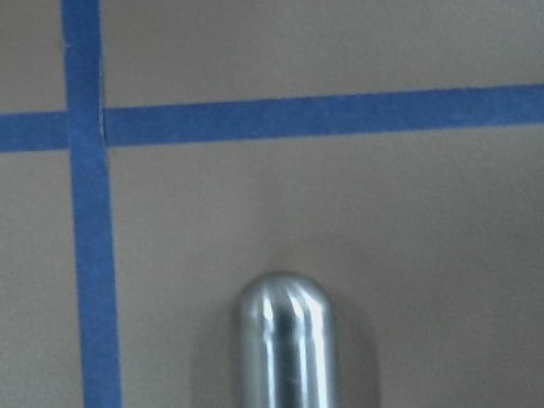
1. From the viewpoint of this shot, is the spot at (403, 185) under 30 centimetres away? Return a boolean.
True
2. From where this photo was taken, how far away is the spot at (105, 104)? Use centimetres.
15.3 centimetres
3. Looking at this photo, what's the depth of the spot at (234, 82)? Use centimetres.
15.3 centimetres
4. Straight-line distance, the spot at (403, 185) to the spot at (167, 28)? Use centimetres.
7.1 centimetres
5. Depth estimate for the spot at (163, 31), please. Use centimetres.
15.3 centimetres
6. Is the spot at (133, 374) in excess of 9.9 centimetres from the lens? Return a boolean.
True
7. Can you tell how far the spot at (167, 28) is from the camera? Use centimetres.
15.3 centimetres
